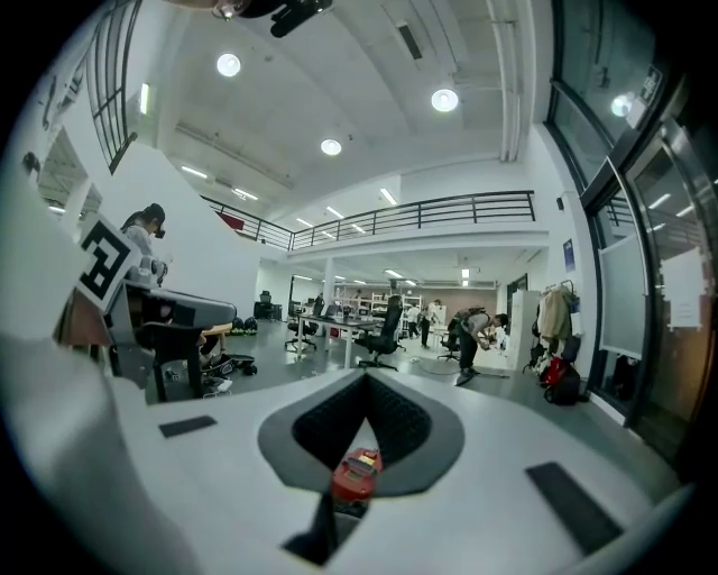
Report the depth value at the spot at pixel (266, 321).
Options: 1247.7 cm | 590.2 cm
590.2 cm
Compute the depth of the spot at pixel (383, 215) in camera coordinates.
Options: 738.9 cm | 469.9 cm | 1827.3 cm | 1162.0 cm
469.9 cm
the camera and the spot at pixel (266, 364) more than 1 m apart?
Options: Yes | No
Yes
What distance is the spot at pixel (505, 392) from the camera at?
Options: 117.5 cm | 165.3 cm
165.3 cm
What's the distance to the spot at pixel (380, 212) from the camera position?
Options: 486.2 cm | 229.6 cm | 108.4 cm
486.2 cm
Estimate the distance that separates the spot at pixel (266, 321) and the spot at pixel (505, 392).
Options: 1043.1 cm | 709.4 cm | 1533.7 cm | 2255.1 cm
709.4 cm
